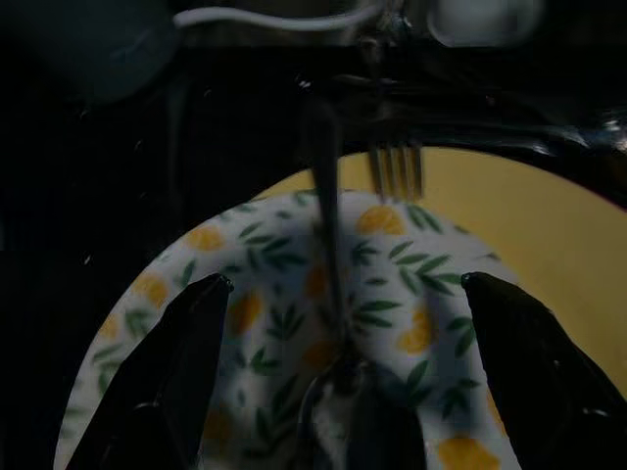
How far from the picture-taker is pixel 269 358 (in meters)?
0.14

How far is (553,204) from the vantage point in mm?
141

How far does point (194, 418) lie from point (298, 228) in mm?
93

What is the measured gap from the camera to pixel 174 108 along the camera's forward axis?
0.26 meters

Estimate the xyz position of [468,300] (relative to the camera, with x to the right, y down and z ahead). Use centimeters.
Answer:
(4.1, 1.9, 10.7)

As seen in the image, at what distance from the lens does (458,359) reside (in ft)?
0.40

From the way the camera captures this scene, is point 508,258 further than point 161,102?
No

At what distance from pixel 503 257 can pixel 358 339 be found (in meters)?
0.06

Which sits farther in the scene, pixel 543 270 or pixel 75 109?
pixel 75 109

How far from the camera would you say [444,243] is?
0.463 feet

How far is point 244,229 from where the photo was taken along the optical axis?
163mm

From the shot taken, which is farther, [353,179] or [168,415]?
[353,179]

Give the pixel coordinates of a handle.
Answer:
(327, 246)

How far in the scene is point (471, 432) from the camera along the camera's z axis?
0.368ft

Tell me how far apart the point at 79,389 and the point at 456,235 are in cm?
14.8

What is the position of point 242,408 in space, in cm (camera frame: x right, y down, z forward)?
(-2.5, 5.9, 13.1)

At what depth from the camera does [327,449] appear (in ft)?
0.34

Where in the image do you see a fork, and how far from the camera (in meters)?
(395, 166), 0.161 meters
